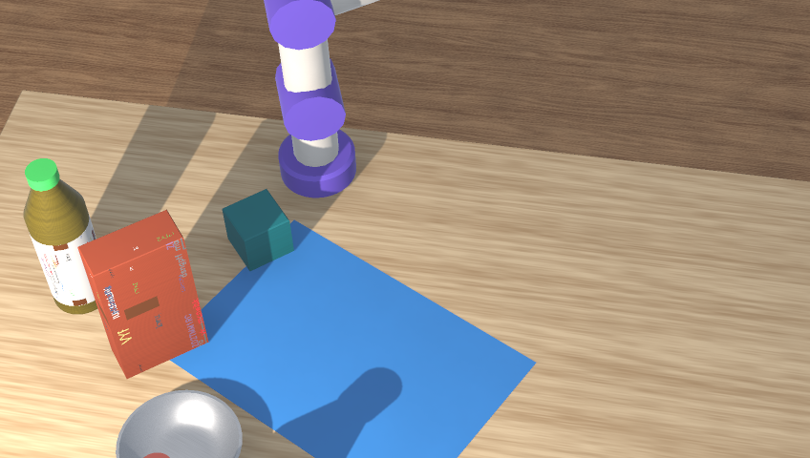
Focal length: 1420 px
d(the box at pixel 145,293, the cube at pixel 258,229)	0.17 m
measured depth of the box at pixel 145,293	1.33 m
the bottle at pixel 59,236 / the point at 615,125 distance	1.42 m
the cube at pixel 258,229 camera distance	1.46 m
